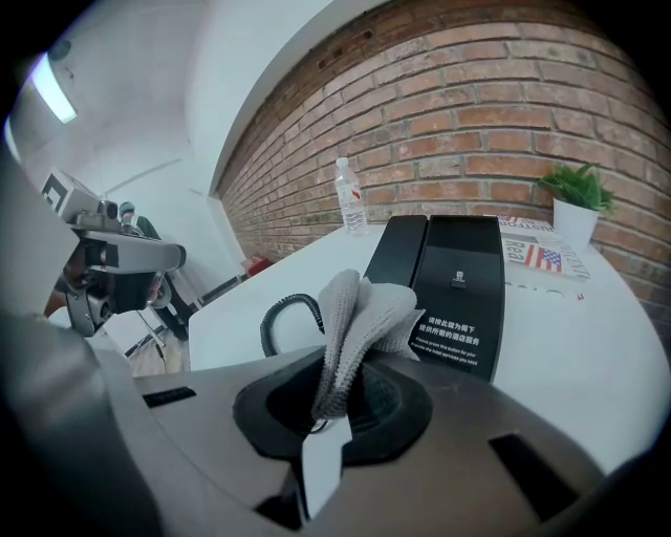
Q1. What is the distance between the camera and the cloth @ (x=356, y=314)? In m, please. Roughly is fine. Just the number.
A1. 0.10

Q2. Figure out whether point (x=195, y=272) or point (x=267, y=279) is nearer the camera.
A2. point (x=267, y=279)

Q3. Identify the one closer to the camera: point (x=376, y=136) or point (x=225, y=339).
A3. point (x=225, y=339)

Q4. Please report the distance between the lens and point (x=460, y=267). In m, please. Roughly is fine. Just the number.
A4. 0.11

